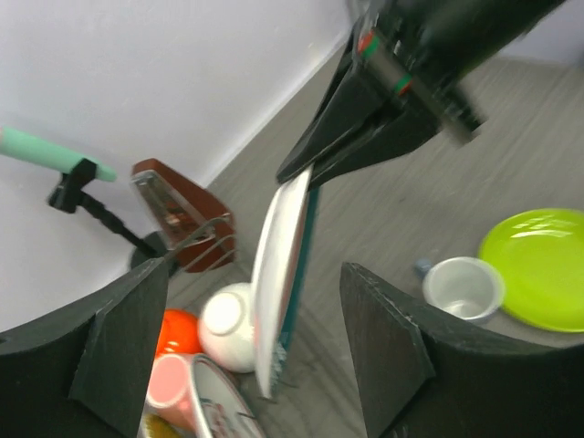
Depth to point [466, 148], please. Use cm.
61.1
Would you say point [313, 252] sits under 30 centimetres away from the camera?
No
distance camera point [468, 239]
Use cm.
53.3
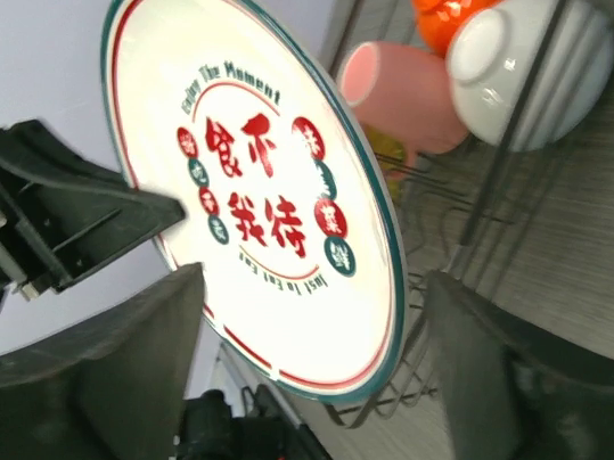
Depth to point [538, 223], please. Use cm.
37.3
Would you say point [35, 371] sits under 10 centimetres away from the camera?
Yes
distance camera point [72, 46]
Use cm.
72.8
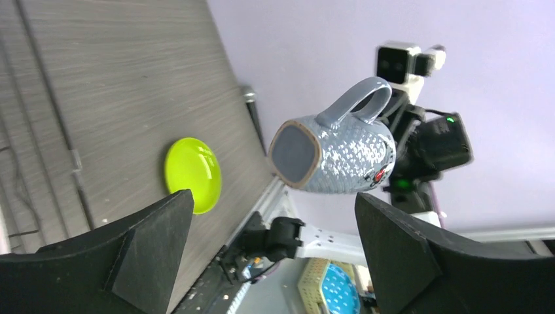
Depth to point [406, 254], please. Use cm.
8.9
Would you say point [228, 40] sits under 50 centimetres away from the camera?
No
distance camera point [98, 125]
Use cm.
41.6
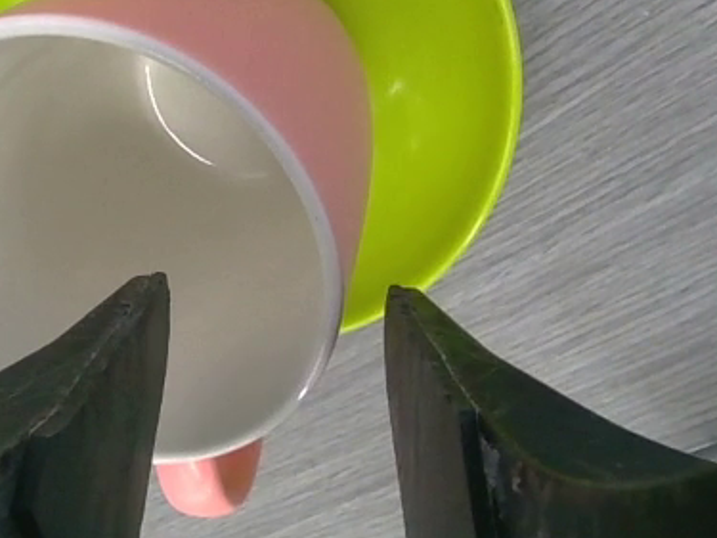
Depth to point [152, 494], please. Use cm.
30.9
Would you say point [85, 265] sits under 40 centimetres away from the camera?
Yes
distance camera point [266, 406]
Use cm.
14.3
